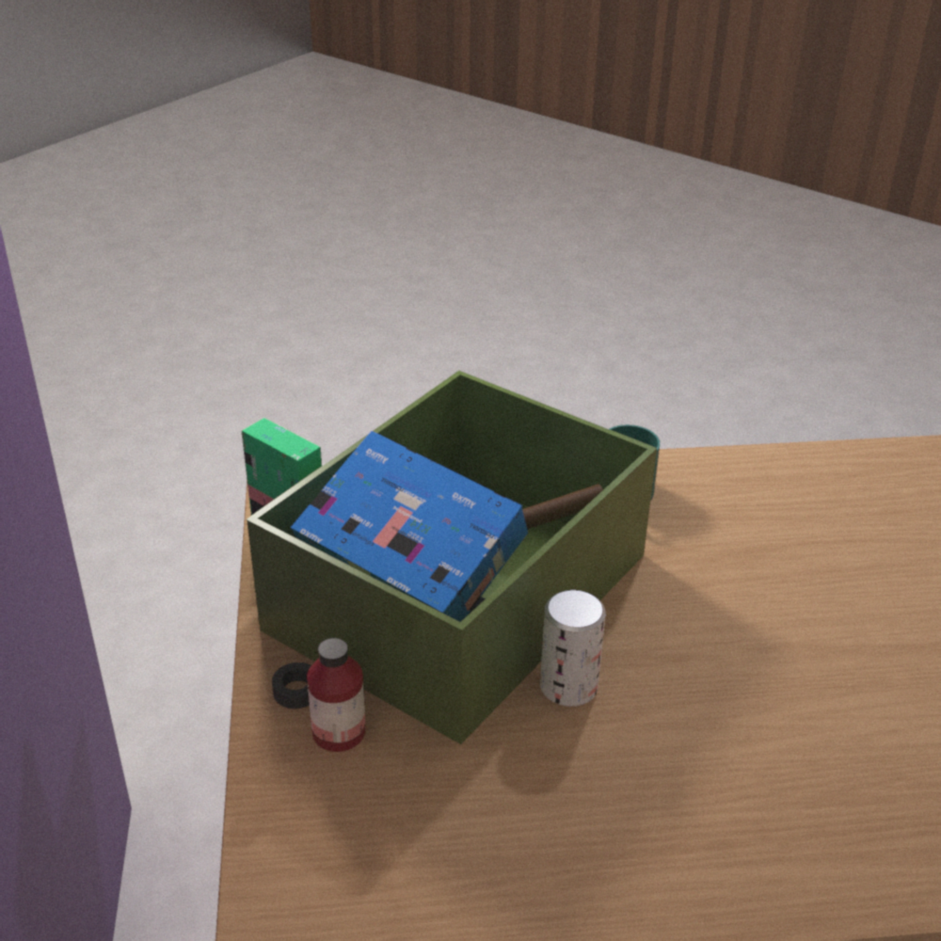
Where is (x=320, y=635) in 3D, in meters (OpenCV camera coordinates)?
(-0.171, 0.188, 1.436)

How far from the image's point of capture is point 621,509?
151.1 centimetres

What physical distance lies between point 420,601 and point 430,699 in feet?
0.357

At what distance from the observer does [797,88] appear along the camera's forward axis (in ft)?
13.832

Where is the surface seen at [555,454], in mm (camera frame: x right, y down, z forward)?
(110, -21, 1631)

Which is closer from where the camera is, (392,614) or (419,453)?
(392,614)

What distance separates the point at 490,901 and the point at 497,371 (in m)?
2.262

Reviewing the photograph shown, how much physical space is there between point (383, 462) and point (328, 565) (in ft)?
0.513

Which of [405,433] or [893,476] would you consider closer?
[405,433]

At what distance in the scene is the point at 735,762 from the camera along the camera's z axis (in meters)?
1.355

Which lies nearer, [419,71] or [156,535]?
[156,535]

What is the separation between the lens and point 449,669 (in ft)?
4.320

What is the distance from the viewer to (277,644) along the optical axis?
4.901 ft

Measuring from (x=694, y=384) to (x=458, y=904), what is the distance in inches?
90.32

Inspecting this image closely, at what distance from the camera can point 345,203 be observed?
4222 millimetres

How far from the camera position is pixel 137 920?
2.007 m

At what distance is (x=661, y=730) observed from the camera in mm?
1391
